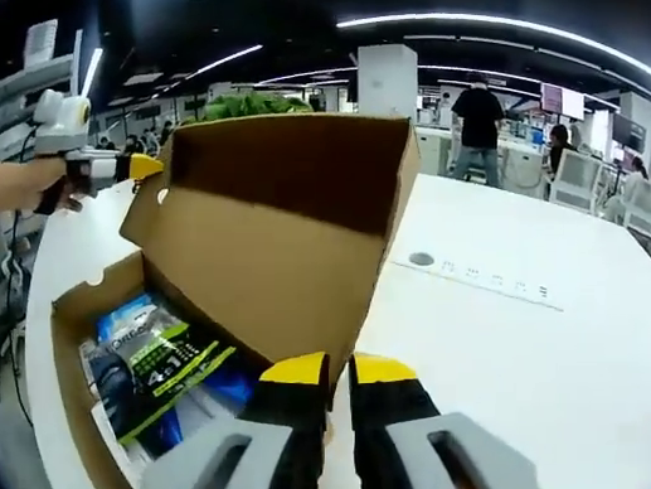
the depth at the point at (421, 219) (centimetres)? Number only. 54.3
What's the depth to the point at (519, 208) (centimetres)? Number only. 59.8
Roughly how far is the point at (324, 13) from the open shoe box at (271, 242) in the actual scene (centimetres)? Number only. 445.1
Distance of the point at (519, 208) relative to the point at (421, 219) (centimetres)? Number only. 34.8
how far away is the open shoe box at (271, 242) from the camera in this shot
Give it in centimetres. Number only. 19.2
